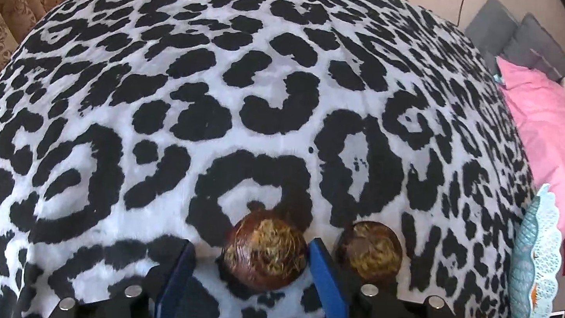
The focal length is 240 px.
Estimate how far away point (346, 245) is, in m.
0.119
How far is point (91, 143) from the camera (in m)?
0.123
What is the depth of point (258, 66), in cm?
15.2
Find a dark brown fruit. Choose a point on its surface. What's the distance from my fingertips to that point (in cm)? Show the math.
Where the fingertips would meet: at (250, 244), depth ~ 13.1 cm
Dark brown fruit: at (265, 254), depth ~ 10.5 cm
Ahead = object depth - fingertip depth = 10.5 - 13.1 = -2.6 cm
Right of the fingertips ~ 0.7 cm
Down from the fingertips ~ -0.2 cm
Distance = sqrt(ahead**2 + right**2 + down**2) = sqrt((-2.6)**2 + 0.7**2 + (-0.2)**2) = 2.7 cm
